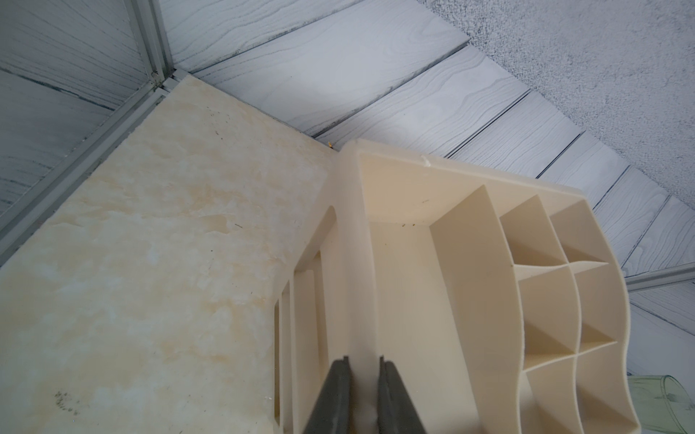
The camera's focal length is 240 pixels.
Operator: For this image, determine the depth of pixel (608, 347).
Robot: 0.169 m
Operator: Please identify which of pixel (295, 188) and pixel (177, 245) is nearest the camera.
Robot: pixel (177, 245)
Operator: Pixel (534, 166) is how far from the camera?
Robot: 0.458 m
